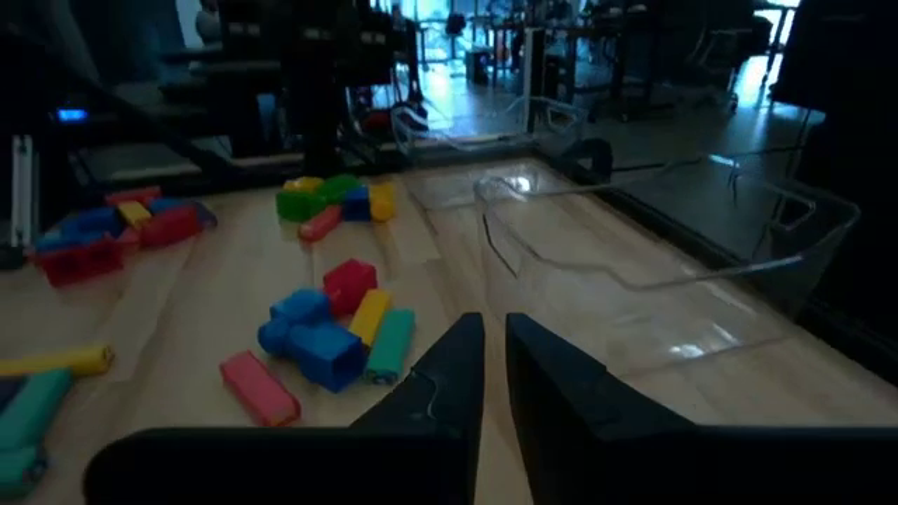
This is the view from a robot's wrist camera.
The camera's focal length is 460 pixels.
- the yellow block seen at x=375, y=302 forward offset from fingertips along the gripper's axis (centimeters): 26.0
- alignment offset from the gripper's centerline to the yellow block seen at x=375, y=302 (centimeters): left 7.8, down 12.2
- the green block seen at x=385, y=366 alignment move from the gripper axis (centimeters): left 5.9, down 13.4
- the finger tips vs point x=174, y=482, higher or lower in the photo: higher
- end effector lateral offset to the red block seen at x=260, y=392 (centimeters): left 14.1
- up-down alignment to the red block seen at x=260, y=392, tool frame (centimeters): down 13.9
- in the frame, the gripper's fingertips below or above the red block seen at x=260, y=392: above
